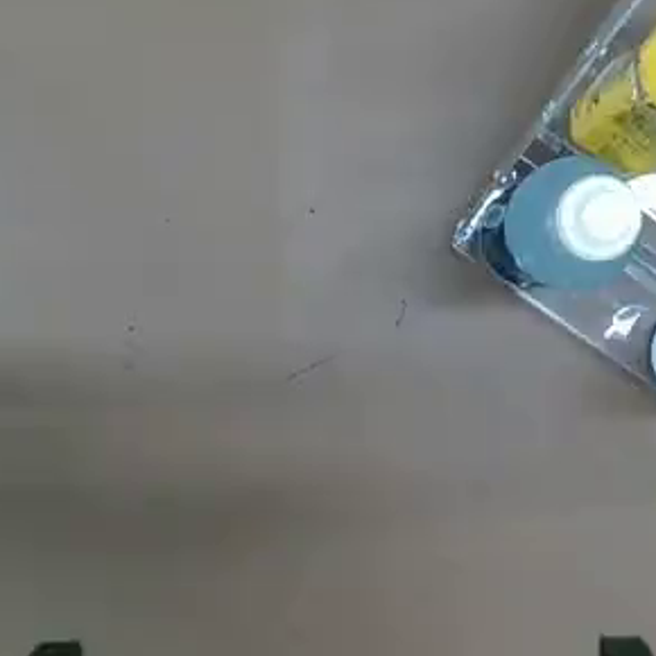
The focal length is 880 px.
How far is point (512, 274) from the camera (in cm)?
57.4
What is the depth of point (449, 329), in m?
0.63
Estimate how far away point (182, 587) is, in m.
0.64
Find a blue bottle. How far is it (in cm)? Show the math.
Pixel: (564, 231)
Opposite edges: (562, 159), (562, 288)
Apparent size = 288 - 159 = 129 px
Real size ≈ 6.5 cm
Distance from the camera = focal length × real size / apparent size = 880 × 6.5 / 129 = 44.3 cm
